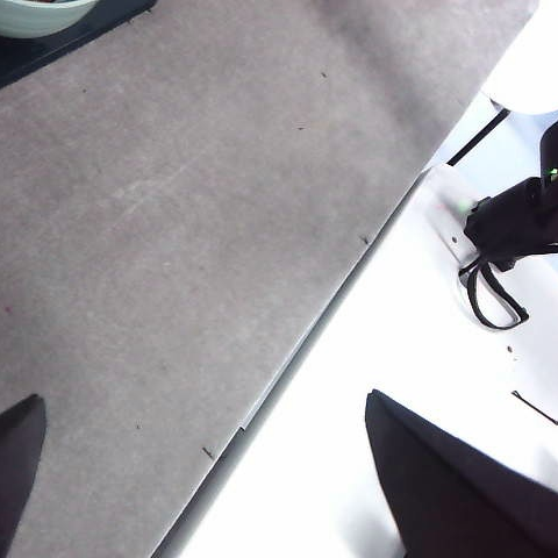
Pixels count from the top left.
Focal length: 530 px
Please say which way the green bowl seen at (6, 18) must be moved horizontally for it to be centred in this photo.
A) left
B) right
B
Would a 6 inches advance along the gripper axis move the fingertips beyond the level of the green bowl seen at (6, 18)?
A) No
B) Yes
A
